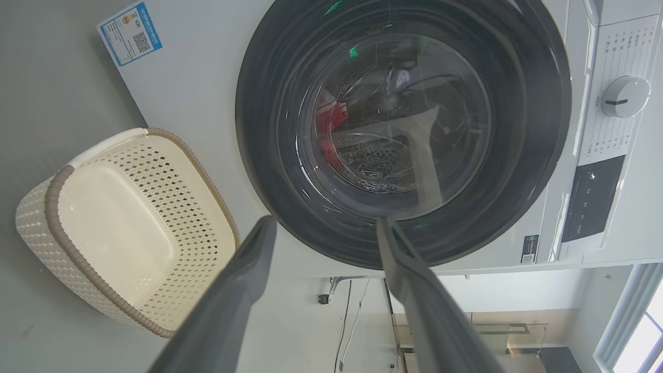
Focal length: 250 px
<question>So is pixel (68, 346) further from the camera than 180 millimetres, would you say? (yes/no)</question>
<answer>yes</answer>
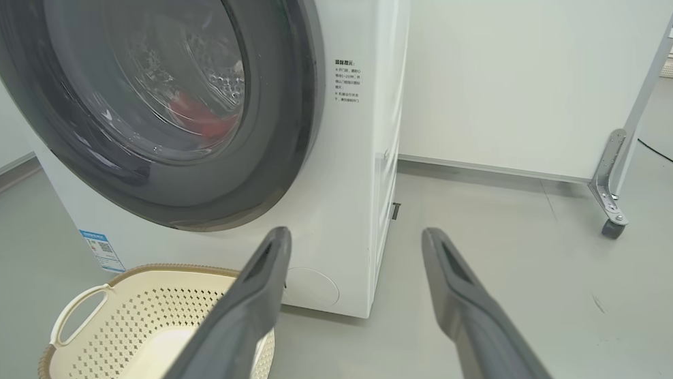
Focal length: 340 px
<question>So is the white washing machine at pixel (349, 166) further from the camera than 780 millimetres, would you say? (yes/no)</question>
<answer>no</answer>
